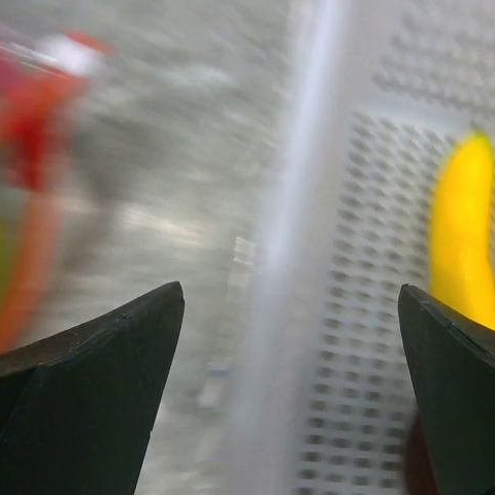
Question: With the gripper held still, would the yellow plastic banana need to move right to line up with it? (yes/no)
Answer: No.

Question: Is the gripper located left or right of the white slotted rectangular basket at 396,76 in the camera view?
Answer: Left.

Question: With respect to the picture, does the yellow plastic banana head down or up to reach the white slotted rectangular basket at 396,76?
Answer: Up.

